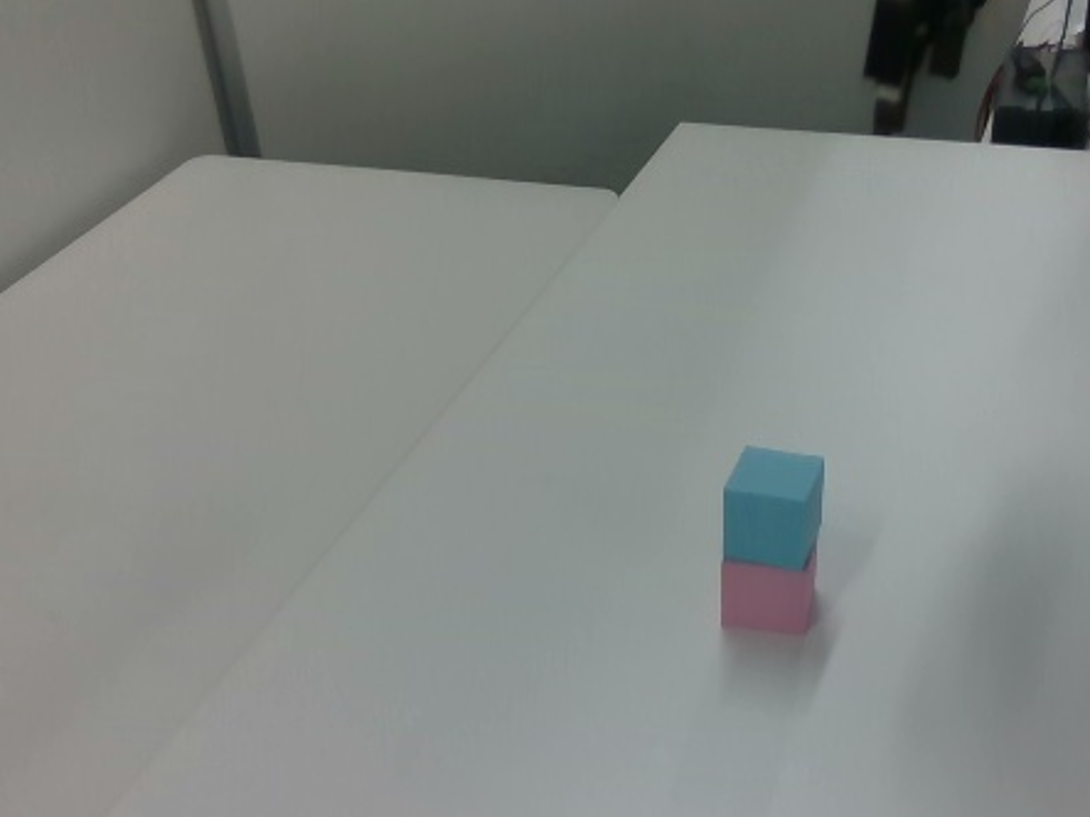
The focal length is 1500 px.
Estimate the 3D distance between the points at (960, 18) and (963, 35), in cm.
1.2
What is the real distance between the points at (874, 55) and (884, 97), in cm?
4.0
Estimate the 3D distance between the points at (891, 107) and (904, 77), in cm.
3.4
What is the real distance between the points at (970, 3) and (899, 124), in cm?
9.7
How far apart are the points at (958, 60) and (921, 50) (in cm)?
9.6
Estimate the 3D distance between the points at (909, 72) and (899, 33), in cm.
3.6
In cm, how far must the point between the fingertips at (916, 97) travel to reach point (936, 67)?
4.4
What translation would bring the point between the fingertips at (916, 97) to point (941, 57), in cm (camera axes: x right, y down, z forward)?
2.2, -3.4, 1.9
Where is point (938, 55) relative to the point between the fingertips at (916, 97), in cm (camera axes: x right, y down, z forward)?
2.0, -3.6, 1.9
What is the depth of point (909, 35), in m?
0.980
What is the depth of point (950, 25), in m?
1.082
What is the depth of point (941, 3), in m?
1.002
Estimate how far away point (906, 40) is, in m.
0.981
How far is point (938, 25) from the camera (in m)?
1.006
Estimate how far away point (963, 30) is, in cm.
107.8
